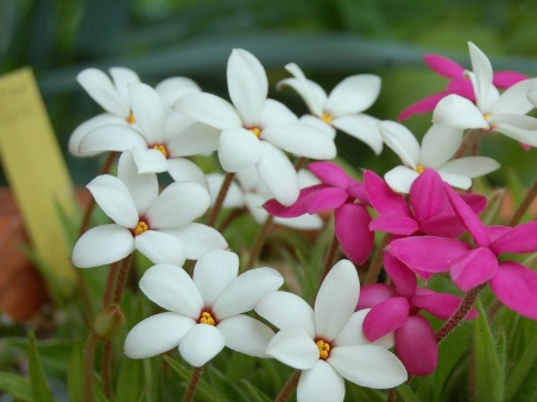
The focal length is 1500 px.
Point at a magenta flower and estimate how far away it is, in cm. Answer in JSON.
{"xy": [486, 260], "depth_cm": 27.0}
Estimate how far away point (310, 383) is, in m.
0.274
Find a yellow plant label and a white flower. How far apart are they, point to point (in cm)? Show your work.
Yellow plant label: pixel (32, 164), depth ≈ 44.5 cm
White flower: pixel (328, 345), depth ≈ 28.2 cm
Offset in the image plane ≈ 10.8 cm
Depth offset = 44.5 − 28.2 = 16.3 cm
Distance = √(offset in the image plane² + depth offset²) = √(10.8² + 16.3²) = 19.6 cm
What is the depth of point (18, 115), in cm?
44.3
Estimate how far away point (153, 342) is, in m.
0.277
